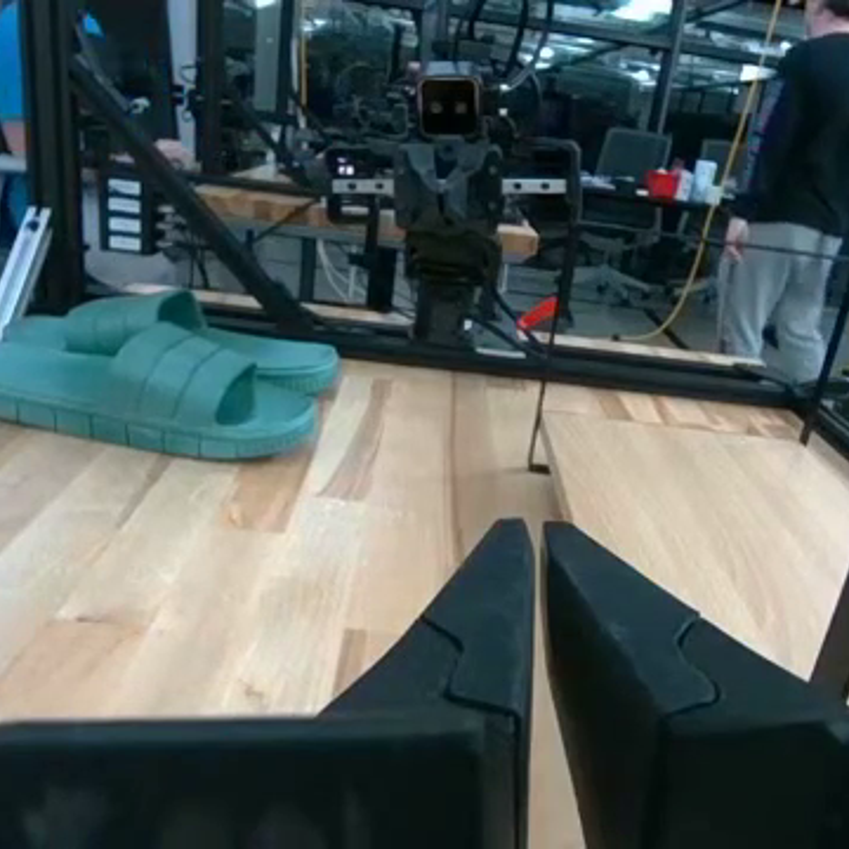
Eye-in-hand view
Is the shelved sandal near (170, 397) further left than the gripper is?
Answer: Yes
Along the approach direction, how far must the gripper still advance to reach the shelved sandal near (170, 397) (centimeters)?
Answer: The approach-axis offset between the TCP and the shelved sandal near (170, 397) is 37.2 cm.
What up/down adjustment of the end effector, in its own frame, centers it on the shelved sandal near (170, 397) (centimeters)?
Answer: The gripper's vertical error to the shelved sandal near (170, 397), expressed in its own frame, is 10.6 cm down.
